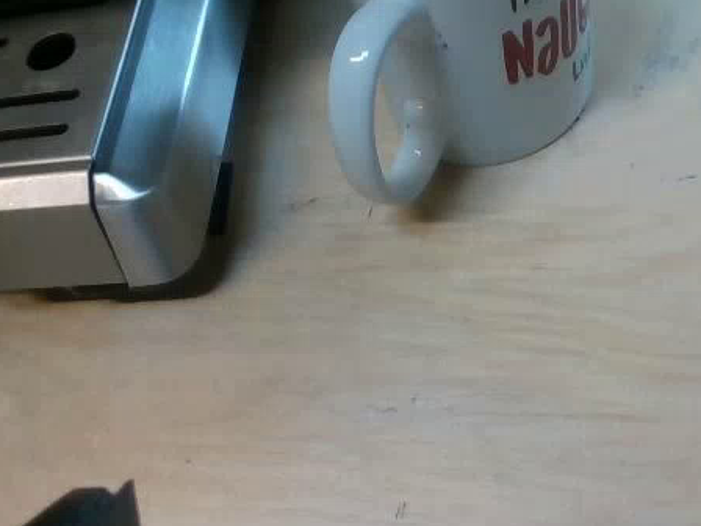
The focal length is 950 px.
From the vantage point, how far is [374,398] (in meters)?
0.31

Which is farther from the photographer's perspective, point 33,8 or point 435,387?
point 33,8

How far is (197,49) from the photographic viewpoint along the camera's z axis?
0.35m

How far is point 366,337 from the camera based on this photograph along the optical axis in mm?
325

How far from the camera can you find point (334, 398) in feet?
1.03

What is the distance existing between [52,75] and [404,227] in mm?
135

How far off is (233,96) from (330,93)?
95 millimetres

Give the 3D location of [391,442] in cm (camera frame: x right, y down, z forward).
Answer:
(1.3, 5.7, 30.0)

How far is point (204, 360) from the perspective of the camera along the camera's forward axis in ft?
1.10

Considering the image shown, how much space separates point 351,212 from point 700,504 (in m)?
0.16

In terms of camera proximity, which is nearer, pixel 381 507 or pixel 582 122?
pixel 381 507

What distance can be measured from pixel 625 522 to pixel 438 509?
0.179 ft

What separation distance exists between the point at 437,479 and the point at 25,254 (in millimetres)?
163

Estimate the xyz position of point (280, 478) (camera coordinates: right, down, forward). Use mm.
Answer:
(-22, 68, 303)

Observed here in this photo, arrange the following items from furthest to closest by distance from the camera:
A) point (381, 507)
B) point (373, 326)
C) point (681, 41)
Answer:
point (681, 41) → point (373, 326) → point (381, 507)

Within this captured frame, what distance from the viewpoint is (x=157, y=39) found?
1.163ft

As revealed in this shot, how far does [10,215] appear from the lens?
1.076 feet

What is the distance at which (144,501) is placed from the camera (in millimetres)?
311

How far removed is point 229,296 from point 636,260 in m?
0.14

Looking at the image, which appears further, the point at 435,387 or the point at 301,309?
the point at 301,309

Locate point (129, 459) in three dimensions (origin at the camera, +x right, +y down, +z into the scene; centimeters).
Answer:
(-7.3, 6.5, 32.1)

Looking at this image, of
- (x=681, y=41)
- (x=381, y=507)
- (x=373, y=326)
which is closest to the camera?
(x=381, y=507)

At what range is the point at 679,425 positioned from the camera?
0.913 feet
